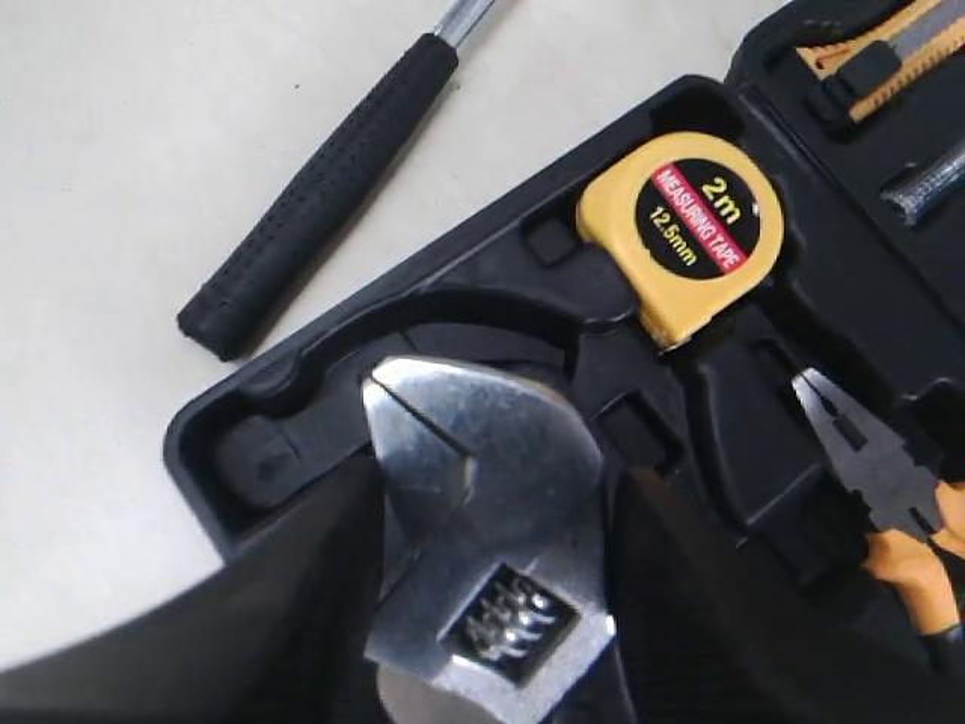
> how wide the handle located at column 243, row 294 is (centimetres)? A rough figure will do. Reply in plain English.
Somewhere near 2 cm.
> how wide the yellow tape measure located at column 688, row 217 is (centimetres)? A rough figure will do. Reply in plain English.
Somewhere near 6 cm.
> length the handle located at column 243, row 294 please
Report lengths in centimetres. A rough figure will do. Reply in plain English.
Maybe 14 cm.
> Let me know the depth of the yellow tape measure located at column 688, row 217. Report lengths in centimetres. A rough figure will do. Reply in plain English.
The yellow tape measure located at column 688, row 217 sits about 25 cm away.
